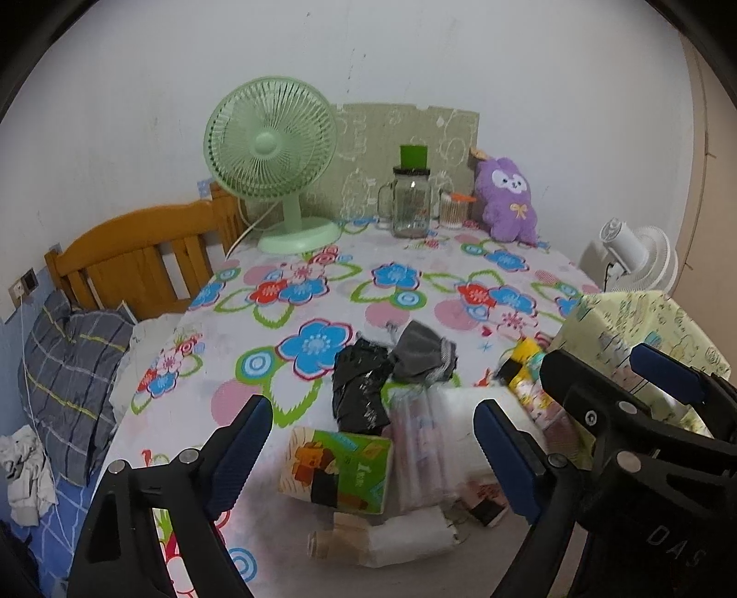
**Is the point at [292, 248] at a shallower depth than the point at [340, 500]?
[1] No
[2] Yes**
[1] No

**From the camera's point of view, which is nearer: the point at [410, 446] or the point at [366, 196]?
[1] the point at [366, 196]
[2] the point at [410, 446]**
[2] the point at [410, 446]

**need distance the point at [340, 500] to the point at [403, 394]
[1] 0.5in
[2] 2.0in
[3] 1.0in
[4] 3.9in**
[4] 3.9in

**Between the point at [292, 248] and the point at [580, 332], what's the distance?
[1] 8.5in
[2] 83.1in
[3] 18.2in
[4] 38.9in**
[3] 18.2in

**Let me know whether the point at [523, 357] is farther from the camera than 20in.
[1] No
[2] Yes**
[1] No

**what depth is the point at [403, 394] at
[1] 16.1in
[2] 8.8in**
[2] 8.8in

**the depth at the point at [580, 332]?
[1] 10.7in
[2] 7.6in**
[2] 7.6in

